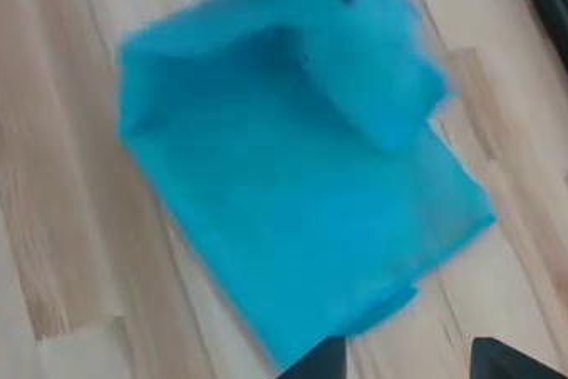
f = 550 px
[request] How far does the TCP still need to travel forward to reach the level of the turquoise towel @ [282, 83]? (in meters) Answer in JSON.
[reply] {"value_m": 0.274}
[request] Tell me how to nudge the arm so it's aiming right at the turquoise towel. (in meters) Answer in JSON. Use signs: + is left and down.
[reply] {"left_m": 0.060, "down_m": -0.041}
